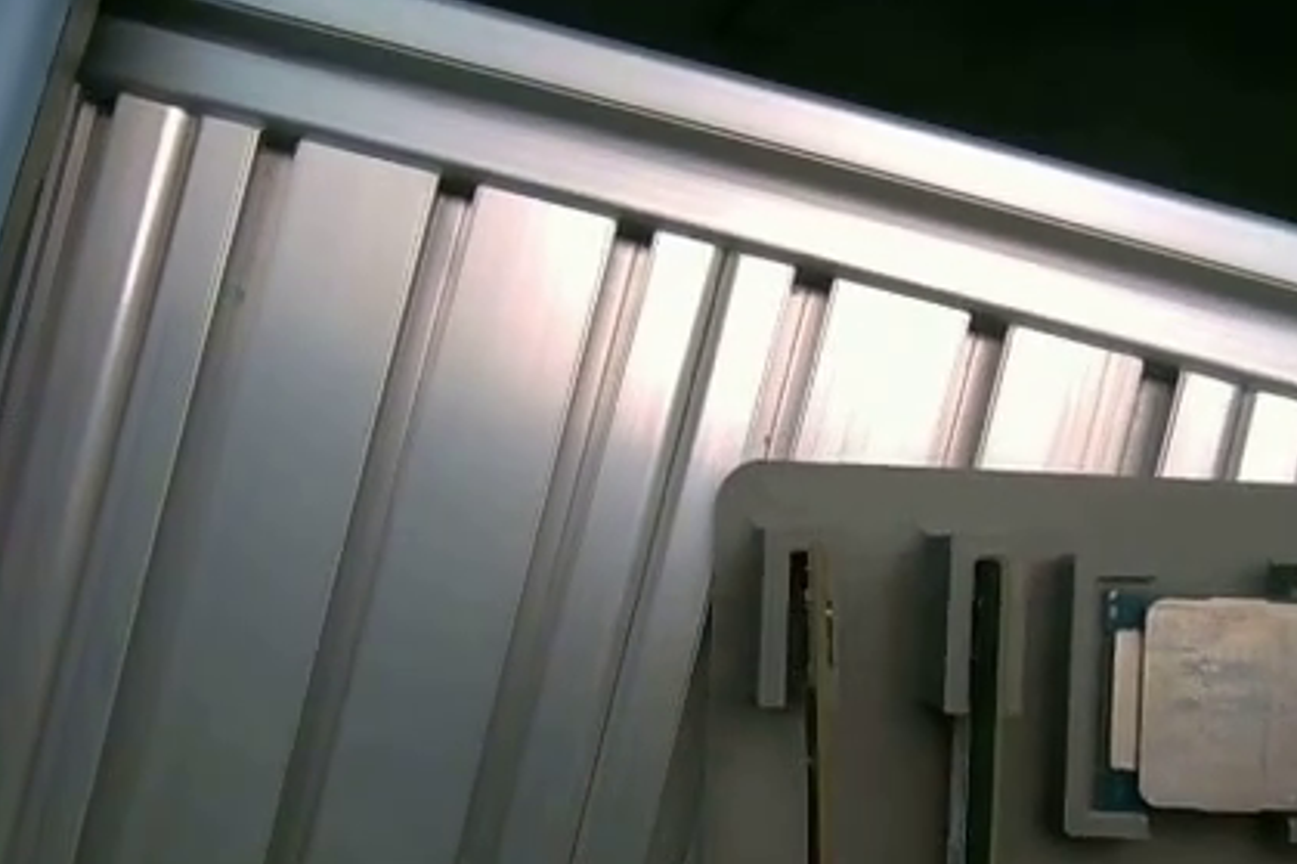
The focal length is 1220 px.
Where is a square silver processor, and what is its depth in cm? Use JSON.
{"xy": [1230, 682], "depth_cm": 24.8}
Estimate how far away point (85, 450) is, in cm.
26.1
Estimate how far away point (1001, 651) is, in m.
0.23
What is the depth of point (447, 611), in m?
0.26
